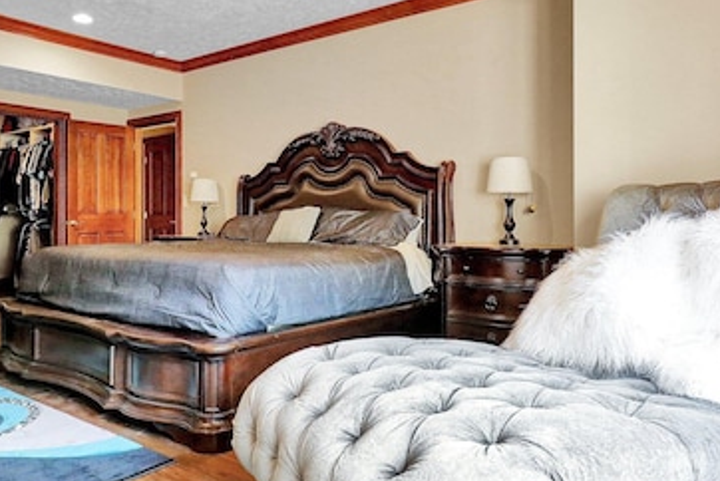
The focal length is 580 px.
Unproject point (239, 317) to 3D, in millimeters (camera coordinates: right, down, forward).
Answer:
(-540, 333, 2515)

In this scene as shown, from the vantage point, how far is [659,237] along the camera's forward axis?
2.04m

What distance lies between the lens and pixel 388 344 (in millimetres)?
2035

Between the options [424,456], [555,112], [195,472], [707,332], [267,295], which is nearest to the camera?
[424,456]

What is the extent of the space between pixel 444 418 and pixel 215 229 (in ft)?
15.1

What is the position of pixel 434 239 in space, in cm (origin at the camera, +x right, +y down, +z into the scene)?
(50, -2, 421)

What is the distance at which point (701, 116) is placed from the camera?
2.88 metres

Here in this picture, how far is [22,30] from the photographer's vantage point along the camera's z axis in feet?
14.3

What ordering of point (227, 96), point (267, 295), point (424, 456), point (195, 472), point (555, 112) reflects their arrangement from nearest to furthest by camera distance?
1. point (424, 456)
2. point (195, 472)
3. point (267, 295)
4. point (555, 112)
5. point (227, 96)

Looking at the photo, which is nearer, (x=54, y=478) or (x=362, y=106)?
(x=54, y=478)

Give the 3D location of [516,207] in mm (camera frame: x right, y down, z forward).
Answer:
(1015, -233, 4022)

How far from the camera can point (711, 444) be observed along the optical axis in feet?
4.57

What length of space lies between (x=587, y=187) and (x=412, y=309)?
3.89 feet

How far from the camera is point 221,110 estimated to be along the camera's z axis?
547 cm

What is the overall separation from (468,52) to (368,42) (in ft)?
2.77

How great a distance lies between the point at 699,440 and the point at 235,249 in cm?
261

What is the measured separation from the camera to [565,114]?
377 cm

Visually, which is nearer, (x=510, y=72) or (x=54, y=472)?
(x=54, y=472)

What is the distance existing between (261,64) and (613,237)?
371 cm

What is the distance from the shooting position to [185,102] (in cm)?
581

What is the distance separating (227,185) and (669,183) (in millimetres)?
3790

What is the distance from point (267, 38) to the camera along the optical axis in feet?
16.5
